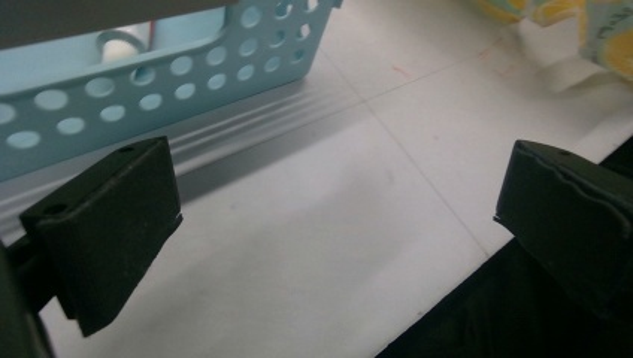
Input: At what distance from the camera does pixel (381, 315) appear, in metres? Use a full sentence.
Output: Pixel (381, 315) sits 0.138 m from the camera.
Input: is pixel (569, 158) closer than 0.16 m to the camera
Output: Yes
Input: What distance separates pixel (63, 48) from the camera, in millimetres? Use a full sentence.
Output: Relative to the camera, pixel (63, 48) sits at a depth of 162 mm.
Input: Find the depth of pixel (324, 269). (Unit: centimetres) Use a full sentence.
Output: Pixel (324, 269) lies at roughly 14.2 cm from the camera.
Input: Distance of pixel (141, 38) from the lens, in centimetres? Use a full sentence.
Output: From where the picture was taken, pixel (141, 38) is about 15.7 cm away.
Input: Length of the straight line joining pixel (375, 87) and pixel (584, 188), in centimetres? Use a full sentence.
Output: Measured point to point, pixel (375, 87) and pixel (584, 188) are 15.2 cm apart.
